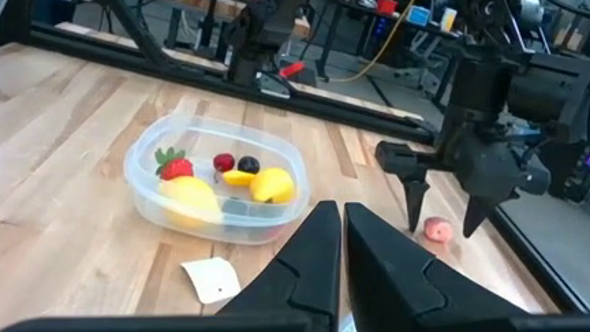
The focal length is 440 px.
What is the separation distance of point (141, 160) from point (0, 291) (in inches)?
6.04

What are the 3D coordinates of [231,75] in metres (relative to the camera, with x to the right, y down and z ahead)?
(-0.108, -0.154, 0.759)

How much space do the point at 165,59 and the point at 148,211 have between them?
435 mm

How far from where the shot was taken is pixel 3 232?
1.144 ft

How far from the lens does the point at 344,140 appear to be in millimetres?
725

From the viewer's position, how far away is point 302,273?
71 mm

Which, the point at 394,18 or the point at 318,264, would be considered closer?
the point at 318,264

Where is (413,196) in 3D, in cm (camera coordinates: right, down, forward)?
(13.3, 3.3, 49.9)

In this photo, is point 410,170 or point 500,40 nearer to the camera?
point 500,40

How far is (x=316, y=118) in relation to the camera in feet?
2.56

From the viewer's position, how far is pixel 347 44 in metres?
4.12

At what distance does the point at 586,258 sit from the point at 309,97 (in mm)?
2383

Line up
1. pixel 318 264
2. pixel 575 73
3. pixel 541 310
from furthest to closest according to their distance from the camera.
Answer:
pixel 541 310, pixel 575 73, pixel 318 264

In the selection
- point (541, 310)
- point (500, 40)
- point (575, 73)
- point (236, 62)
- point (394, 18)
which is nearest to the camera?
point (575, 73)

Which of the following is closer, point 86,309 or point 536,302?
point 86,309

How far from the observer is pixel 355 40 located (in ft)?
13.43

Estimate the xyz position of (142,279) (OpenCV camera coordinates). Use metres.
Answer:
(-0.116, 0.086, 0.347)

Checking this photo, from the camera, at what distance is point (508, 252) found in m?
0.54

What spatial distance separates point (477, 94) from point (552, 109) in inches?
2.72

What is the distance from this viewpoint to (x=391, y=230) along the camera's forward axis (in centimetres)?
8.8

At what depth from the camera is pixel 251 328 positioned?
0.04m

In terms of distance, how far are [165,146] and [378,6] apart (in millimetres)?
3643

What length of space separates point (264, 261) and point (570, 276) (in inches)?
93.07
